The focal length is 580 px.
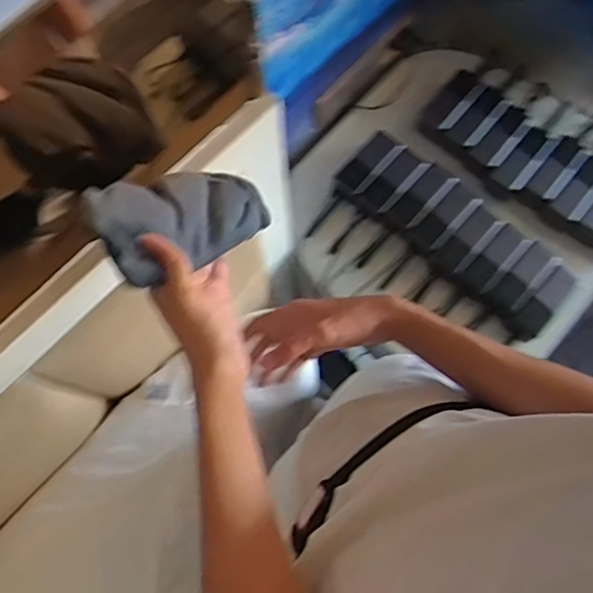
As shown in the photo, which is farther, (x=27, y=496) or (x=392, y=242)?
(x=392, y=242)

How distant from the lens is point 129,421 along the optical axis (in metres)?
0.787

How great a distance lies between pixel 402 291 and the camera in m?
0.984

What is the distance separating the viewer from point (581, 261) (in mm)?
953

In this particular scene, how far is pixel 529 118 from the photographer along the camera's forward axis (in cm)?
101.6

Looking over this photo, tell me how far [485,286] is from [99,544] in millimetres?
682

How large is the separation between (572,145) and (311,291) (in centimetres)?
50.7

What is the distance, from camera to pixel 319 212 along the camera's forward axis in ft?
3.275

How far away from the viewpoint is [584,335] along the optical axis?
1.473 m

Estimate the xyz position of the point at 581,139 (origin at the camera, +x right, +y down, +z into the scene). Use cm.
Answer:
(48.6, -26.7, 99.1)

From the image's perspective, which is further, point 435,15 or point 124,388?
point 435,15

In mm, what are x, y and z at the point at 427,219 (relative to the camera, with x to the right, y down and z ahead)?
(212, -126, 945)

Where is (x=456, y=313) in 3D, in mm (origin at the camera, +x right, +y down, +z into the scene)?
(266, 28, 968)

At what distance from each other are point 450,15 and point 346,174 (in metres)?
0.401

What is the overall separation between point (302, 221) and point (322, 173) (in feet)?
0.287

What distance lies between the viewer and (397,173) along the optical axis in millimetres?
980

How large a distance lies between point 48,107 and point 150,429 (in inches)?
17.75

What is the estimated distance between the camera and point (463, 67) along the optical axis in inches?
41.88

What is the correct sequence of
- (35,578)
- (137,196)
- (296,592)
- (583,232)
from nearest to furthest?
(296,592)
(137,196)
(35,578)
(583,232)

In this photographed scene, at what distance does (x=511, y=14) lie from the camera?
1038 millimetres

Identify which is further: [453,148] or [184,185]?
[453,148]

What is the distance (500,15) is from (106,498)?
3.405 feet

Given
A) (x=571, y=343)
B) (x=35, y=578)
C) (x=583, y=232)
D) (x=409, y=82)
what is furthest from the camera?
(x=571, y=343)
